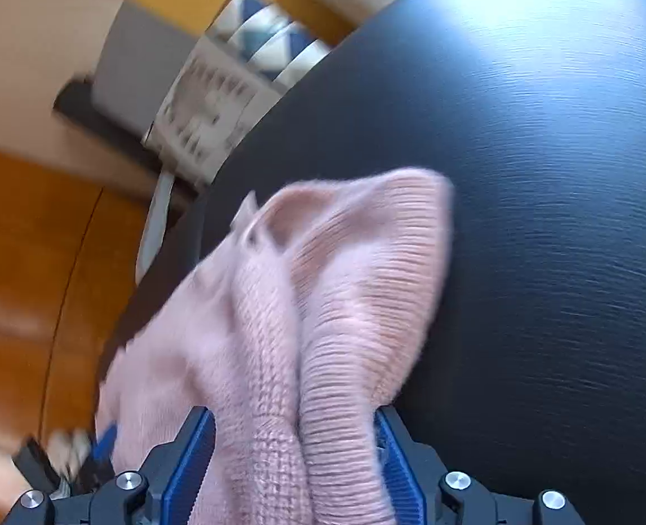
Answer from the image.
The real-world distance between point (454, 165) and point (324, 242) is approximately 6 centimetres.
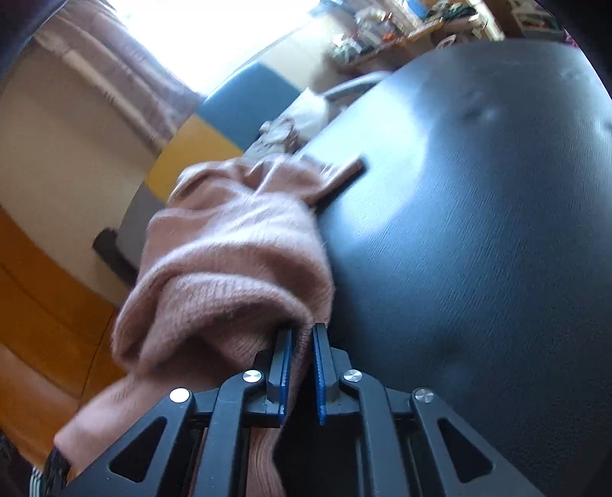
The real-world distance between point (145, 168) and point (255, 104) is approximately 67 centimetres.
